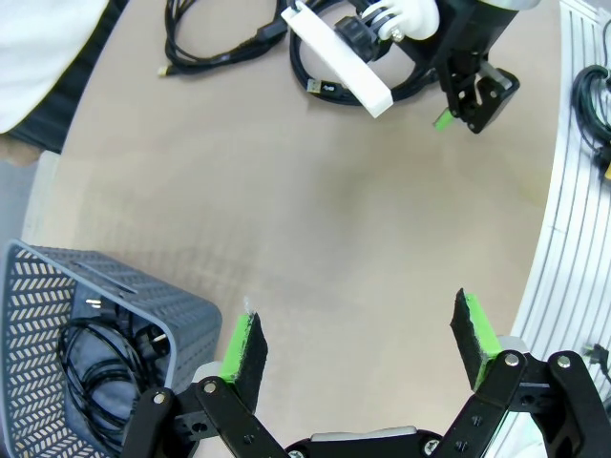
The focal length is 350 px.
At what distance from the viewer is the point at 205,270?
35.4 cm

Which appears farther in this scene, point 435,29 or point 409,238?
point 409,238

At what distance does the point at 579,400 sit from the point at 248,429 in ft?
0.29

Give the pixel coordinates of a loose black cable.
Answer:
[221,59]

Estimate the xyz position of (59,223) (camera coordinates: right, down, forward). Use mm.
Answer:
(-331, -15, 379)

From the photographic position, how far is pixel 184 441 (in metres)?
0.09

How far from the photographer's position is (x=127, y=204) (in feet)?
1.20

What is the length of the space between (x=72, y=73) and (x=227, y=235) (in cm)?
34.1

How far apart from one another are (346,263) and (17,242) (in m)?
0.33

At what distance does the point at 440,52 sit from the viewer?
7.00 inches

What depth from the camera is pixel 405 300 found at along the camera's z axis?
13.09 inches

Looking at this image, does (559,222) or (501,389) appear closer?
(501,389)

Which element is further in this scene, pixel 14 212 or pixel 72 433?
pixel 14 212

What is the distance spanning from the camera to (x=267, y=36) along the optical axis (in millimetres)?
323

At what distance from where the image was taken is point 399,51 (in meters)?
0.34

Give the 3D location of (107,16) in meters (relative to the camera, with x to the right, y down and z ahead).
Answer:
(-0.293, -0.319, 0.372)

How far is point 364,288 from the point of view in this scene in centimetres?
33.7

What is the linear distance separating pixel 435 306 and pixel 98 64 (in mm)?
525
